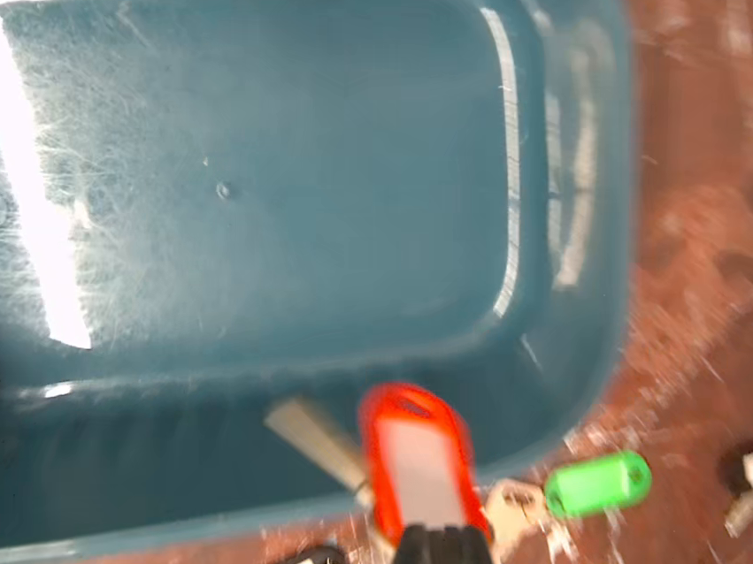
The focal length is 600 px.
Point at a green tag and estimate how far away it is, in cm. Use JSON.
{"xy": [602, 483], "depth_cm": 26.3}
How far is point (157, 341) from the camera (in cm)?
21.7
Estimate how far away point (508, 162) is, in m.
0.227
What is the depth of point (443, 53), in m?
0.215
